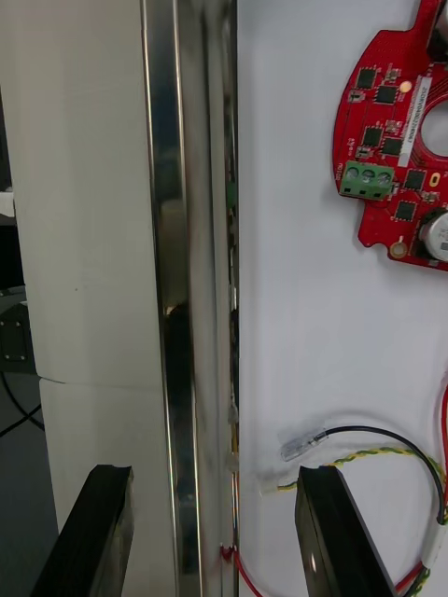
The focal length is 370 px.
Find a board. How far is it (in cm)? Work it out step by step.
Position in the image: (397, 159)
Endpoints: (390, 31), (390, 257)
Apparent span = 257 - 31 = 226 px
Real span ≈ 7.4 cm
Distance from the camera = focal length · real span / apparent span = 370 · 7.4 / 226 = 12.1 cm
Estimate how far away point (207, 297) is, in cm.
13.3
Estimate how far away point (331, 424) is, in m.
0.15
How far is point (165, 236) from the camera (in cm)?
12.0
